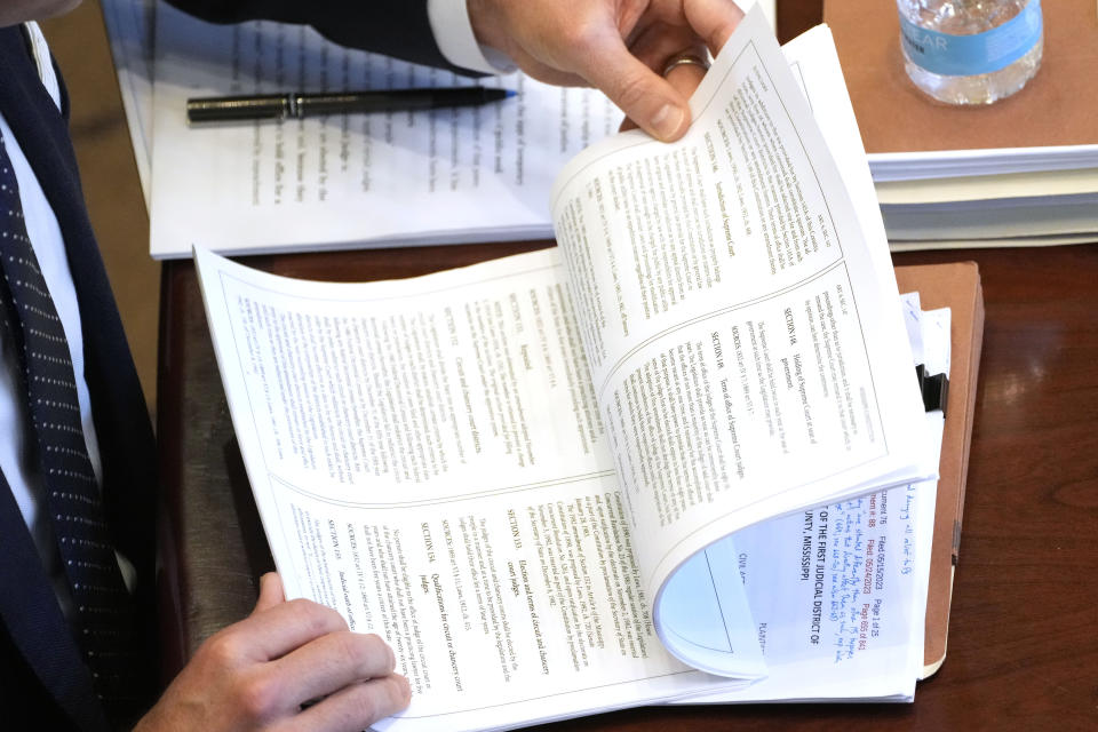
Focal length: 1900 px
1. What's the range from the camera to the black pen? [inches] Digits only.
31.9
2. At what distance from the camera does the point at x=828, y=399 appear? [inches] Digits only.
23.7
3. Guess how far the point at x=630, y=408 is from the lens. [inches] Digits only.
25.5
